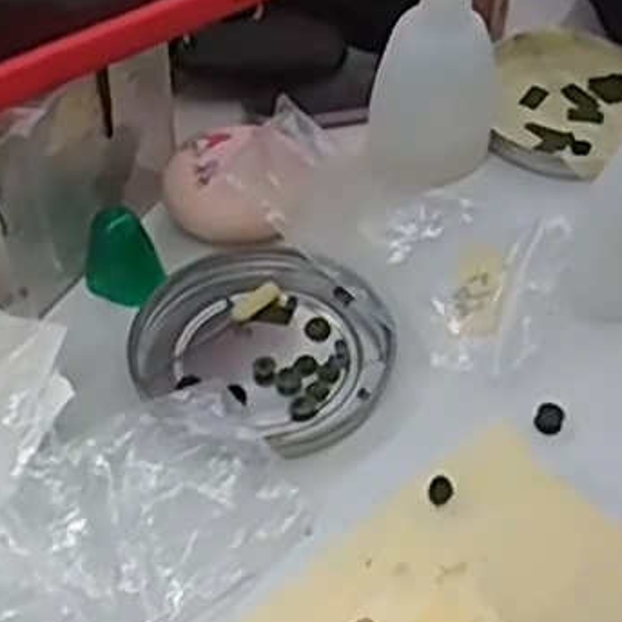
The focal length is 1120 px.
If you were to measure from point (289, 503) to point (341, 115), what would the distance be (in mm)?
161

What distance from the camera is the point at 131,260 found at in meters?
0.363

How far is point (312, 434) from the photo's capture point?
0.330 m

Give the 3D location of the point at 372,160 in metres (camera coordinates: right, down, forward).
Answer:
(0.022, -0.053, 0.401)

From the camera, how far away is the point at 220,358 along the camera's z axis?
0.351 m

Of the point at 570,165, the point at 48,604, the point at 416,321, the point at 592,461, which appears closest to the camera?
the point at 48,604

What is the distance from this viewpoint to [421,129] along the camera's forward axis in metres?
0.392

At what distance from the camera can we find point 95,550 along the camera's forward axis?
0.296 metres

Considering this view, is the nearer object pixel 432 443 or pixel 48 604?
pixel 48 604

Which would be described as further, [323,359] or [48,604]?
[323,359]

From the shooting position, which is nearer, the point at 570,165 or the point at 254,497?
the point at 254,497

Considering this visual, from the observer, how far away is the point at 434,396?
34.0cm

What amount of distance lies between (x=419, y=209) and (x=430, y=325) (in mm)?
51

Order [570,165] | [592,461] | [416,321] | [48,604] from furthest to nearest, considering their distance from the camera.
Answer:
[570,165] → [416,321] → [592,461] → [48,604]

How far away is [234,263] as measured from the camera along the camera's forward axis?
1.232ft

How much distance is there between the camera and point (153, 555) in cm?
29.7

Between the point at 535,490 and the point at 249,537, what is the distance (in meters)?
0.084

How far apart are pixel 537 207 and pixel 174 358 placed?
0.451ft

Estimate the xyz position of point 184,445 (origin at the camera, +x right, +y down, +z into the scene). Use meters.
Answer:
(-0.035, 0.037, 0.310)

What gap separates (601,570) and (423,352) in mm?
88

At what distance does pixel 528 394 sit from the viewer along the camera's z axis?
1.105 feet

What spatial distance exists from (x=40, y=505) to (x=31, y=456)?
0.046 feet

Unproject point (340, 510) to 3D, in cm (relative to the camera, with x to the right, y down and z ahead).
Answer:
(0.8, 5.6, 31.4)
